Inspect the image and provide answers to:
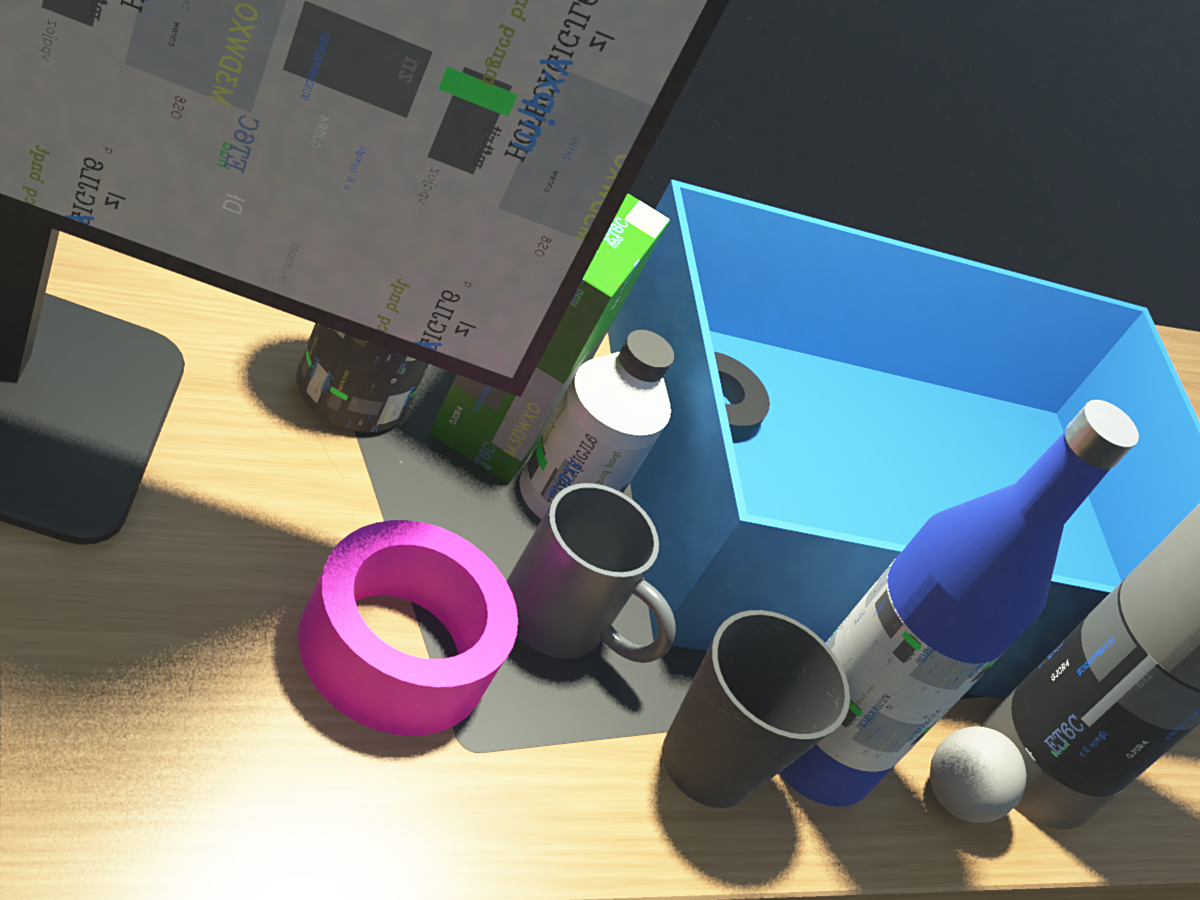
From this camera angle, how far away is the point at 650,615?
102.6cm

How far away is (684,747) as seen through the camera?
929 millimetres

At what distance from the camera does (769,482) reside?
1.150 meters

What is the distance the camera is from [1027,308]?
4.109 feet

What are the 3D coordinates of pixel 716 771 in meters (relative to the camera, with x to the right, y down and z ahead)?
(0.064, 0.176, 0.919)

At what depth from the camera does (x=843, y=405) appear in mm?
1241

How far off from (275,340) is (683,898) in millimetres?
429

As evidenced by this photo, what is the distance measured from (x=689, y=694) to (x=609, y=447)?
0.521ft

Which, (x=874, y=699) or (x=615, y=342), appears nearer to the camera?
(x=874, y=699)

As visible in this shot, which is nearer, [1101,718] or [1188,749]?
[1101,718]

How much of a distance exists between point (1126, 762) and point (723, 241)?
44.0 centimetres

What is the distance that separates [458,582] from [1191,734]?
547 mm

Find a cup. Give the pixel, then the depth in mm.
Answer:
[771, 688], 959 mm

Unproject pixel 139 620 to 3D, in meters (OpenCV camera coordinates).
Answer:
(-0.243, 0.090, 0.882)

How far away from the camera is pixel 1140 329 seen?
4.155ft

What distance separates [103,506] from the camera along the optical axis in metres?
0.909

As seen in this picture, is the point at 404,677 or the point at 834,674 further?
the point at 834,674

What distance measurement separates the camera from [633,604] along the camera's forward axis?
1.028 meters
